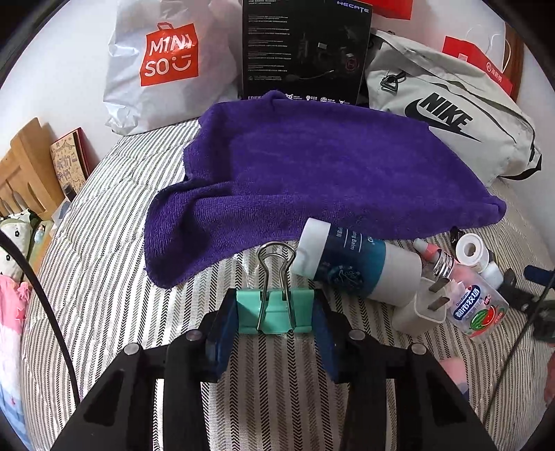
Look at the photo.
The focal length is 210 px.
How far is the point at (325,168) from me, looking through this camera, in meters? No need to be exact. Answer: 0.20 m
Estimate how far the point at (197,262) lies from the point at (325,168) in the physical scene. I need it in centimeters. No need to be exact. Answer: 15 cm
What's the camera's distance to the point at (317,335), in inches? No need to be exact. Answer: 4 in
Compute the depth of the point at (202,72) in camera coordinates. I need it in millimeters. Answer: 218 mm
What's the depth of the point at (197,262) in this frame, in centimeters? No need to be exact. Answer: 14 cm
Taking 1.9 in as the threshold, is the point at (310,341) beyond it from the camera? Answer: yes
